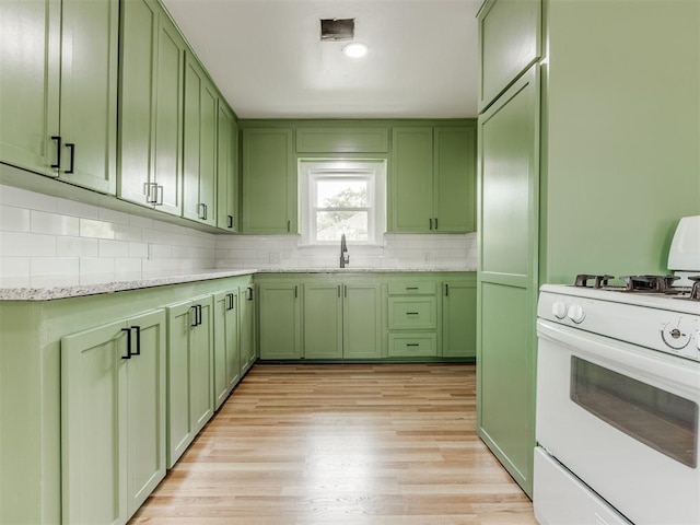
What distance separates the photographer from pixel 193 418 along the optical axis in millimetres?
2023

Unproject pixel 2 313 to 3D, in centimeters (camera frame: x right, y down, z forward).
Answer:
(-87, 13, 96)

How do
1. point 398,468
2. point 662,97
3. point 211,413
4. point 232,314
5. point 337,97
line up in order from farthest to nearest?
point 337,97
point 232,314
point 211,413
point 398,468
point 662,97

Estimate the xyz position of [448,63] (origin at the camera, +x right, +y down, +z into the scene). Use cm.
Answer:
(71, -141, 273)

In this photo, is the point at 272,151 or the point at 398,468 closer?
the point at 398,468

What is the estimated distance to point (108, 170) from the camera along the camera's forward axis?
62.7 inches

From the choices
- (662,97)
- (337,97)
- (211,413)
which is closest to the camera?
(662,97)

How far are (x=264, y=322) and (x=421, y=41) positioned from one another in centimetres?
262

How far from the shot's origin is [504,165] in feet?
6.03

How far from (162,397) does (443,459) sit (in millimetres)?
1361

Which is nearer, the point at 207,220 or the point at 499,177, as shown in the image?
the point at 499,177

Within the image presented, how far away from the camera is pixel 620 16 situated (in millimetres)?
1472

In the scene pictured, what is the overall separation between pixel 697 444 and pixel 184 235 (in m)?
3.21

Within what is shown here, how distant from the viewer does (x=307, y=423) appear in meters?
2.34

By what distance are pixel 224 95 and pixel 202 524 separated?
10.1 feet

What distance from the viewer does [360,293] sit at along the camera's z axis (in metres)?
3.62

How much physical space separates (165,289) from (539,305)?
1547 mm

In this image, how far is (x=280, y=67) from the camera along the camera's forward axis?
276 cm

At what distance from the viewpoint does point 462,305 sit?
3664mm

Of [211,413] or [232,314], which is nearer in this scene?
[211,413]

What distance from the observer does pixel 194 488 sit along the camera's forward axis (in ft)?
5.51

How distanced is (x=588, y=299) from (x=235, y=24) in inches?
91.9

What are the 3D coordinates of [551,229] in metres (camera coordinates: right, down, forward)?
(0.78, -0.13, 1.48)
